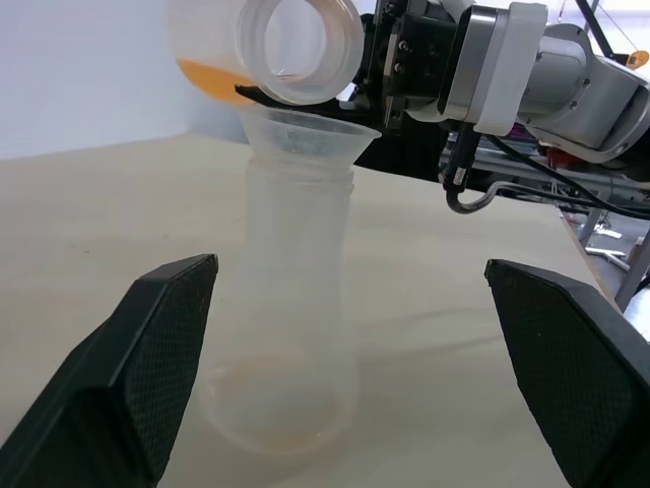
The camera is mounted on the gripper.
Q: camera distance: the spot at column 214, row 262 less than the spot at column 637, row 380?
A. Yes B. No
A: B.
Q: the depth at the spot at column 167, row 336?
A. 20.3 cm B. 7.0 cm C. 11.9 cm D. 34.6 cm
A: B.
Q: How far is the spot at column 395, row 72 from where the picture was taken?
A. 17.8 cm B. 64.5 cm C. 33.9 cm D. 123.0 cm
A: A.
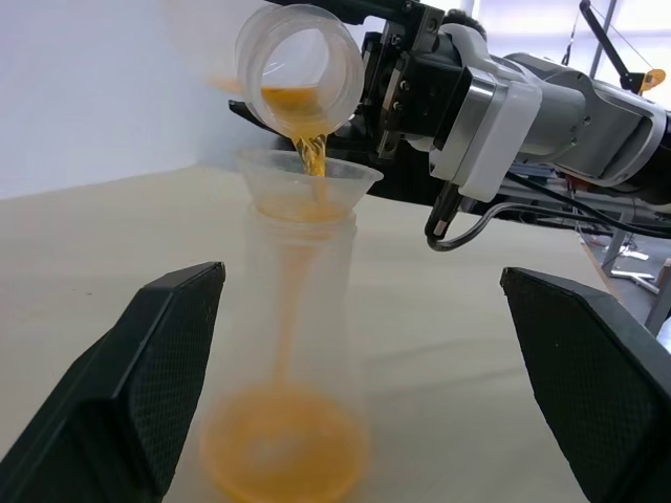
Q: camera distance: the spot at column 566, row 121 less than the spot at column 156, row 483?
A. No B. Yes
A: A.
Q: the depth at the spot at column 612, row 334?
A. 6.4 cm B. 9.9 cm C. 2.7 cm D. 4.2 cm
A: A.
Q: How far is the spot at column 160, row 411 from where the picture was taken?
A. 6.5 cm B. 3.1 cm C. 4.5 cm
A: A.
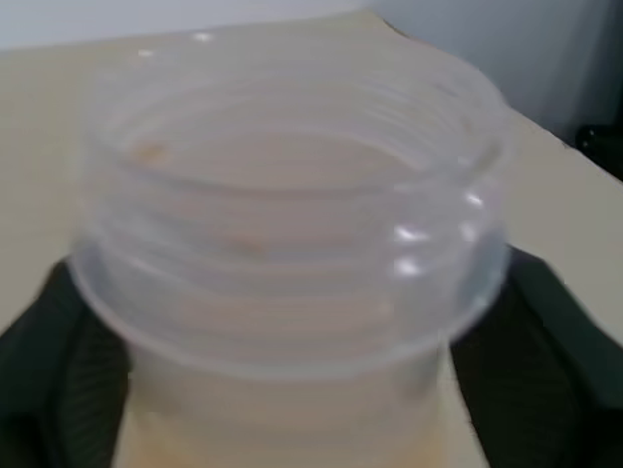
Q: camera distance: the spot at column 570, row 30 less than the spot at column 549, row 271?
A. Yes B. No
A: B.
Q: the depth at the spot at column 477, row 394?
A. 3.9 cm B. 8.0 cm C. 1.9 cm D. 0.9 cm
A: B.
Q: How far is the spot at column 117, row 327 from where the picture was taken?
A. 10.8 cm B. 6.9 cm
A: B.
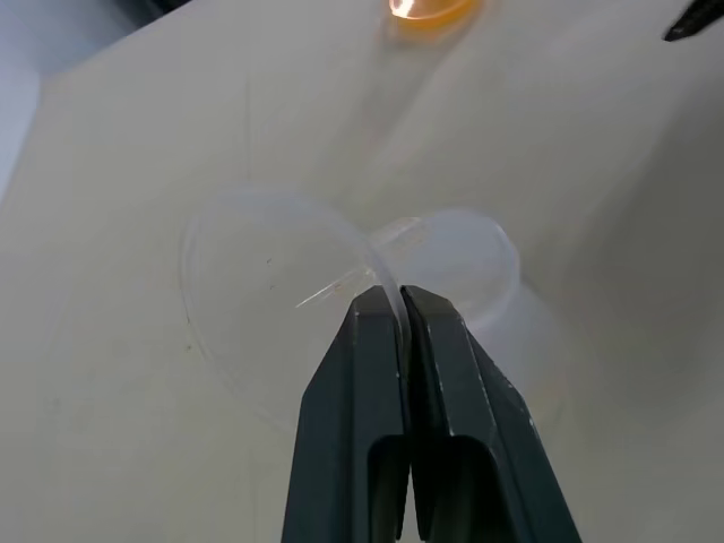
Q: camera distance: the spot at column 425, row 97 less than the spot at column 535, row 446?
A. Yes B. No
A: B.
Q: the depth at the spot at column 393, row 31?
A. 41.6 cm B. 87.4 cm
A: A.
Q: How far is the spot at column 438, row 43 from where the picture was taken?
A. 25.4 cm B. 38.8 cm C. 16.6 cm
A: B.
